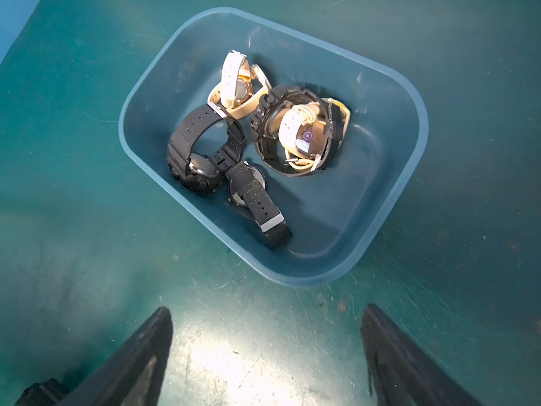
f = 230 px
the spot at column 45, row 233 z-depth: 283 millimetres
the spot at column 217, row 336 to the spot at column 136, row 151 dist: 175 millimetres
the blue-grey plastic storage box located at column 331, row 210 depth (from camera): 221 millimetres
